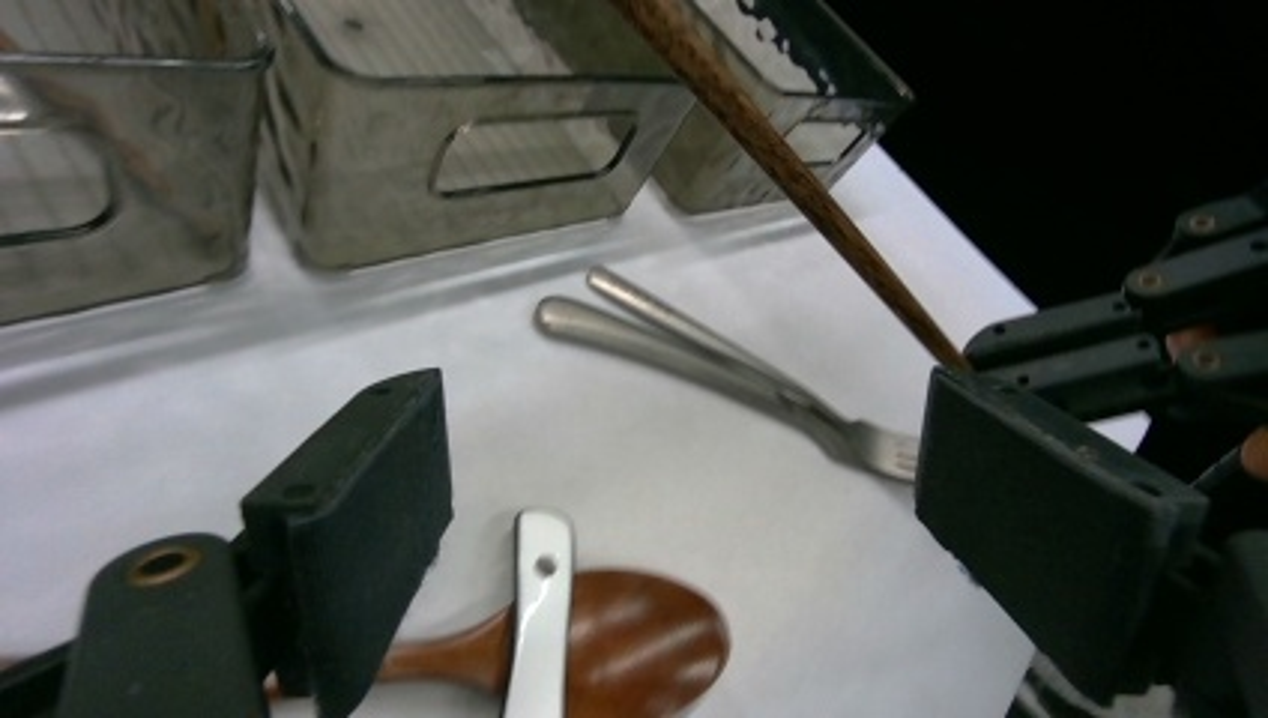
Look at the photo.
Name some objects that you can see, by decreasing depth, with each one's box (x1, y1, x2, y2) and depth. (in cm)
- clear plastic basket: [655, 0, 912, 212]; 41.0 cm
- silver metal fork: [535, 266, 921, 482]; 26.7 cm
- white handled utensil: [502, 509, 574, 718]; 18.0 cm
- clear plastic basket: [266, 0, 694, 269]; 17.4 cm
- brown wooden spoon: [380, 568, 730, 718]; 17.3 cm
- clear plastic basket: [0, 0, 272, 323]; 13.6 cm

